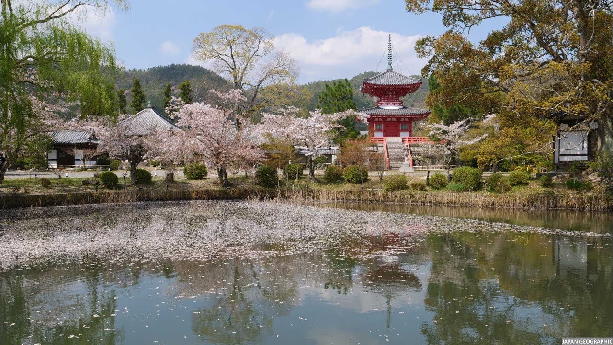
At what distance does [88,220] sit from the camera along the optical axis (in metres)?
14.0

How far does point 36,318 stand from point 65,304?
56 centimetres

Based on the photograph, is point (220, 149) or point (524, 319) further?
point (220, 149)

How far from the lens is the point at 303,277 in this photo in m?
7.90

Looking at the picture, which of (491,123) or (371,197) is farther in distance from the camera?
(491,123)

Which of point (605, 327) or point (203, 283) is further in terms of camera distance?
point (203, 283)

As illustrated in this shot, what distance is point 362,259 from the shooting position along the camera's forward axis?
925 centimetres

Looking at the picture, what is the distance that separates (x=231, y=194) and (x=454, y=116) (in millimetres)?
17129

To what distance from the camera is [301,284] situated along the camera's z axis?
7477mm

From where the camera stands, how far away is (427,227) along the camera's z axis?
13477 mm

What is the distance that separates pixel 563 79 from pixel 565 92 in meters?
0.89

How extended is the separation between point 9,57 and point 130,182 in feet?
33.8

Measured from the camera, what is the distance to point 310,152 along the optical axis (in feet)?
79.6

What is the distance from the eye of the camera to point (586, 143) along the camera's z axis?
20.2m

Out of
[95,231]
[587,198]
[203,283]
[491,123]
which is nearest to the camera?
[203,283]

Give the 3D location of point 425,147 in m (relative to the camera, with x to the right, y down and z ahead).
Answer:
(6.66, -1.39, 23.83)

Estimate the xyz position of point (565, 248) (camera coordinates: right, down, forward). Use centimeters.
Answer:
(638, 187, 1044)

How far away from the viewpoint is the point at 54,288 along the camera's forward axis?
23.4 feet

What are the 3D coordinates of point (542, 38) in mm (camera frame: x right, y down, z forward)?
(9607, -5441, 17234)

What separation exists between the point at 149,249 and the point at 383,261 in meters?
5.43

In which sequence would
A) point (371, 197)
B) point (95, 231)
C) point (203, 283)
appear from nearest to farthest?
1. point (203, 283)
2. point (95, 231)
3. point (371, 197)

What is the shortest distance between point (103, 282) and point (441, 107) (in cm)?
2688

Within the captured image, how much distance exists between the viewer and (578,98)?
587 inches
